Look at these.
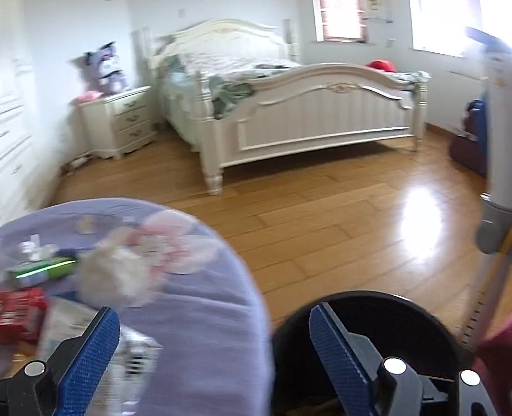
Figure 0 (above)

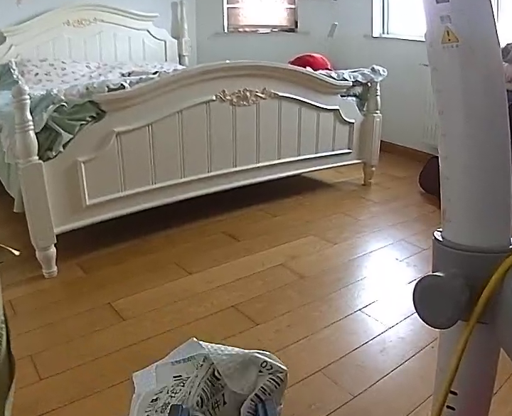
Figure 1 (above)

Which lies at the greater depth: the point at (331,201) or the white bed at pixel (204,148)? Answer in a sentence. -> Seen from the camera, of the point at (331,201) and the white bed at pixel (204,148) the further one is the point at (331,201).
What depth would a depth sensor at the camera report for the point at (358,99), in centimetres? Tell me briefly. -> The depth of the point at (358,99) is 235 cm.
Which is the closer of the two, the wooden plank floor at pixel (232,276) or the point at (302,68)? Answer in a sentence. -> For the wooden plank floor at pixel (232,276) versus the point at (302,68), closer to the camera is the wooden plank floor at pixel (232,276).
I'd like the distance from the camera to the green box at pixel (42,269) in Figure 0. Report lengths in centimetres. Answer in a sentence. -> The scene depth at the green box at pixel (42,269) in Figure 0 is 26 cm.
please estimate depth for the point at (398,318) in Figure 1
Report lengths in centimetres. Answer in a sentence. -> Relative to the camera, the point at (398,318) in Figure 1 sits at a depth of 125 cm.
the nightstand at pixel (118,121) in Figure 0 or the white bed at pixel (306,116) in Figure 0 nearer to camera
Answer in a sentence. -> From the camera's viewpoint, the closer of the nightstand at pixel (118,121) in Figure 0 and the white bed at pixel (306,116) in Figure 0 is the white bed.
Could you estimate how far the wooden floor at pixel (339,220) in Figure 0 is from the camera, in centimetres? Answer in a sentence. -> The picture puts the wooden floor at pixel (339,220) in Figure 0 at a depth of 135 cm.
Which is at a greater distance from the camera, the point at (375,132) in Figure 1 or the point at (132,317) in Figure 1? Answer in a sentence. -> From the camera's viewpoint, the farther of the point at (375,132) in Figure 1 and the point at (132,317) in Figure 1 is the point at (375,132) in Figure 1.
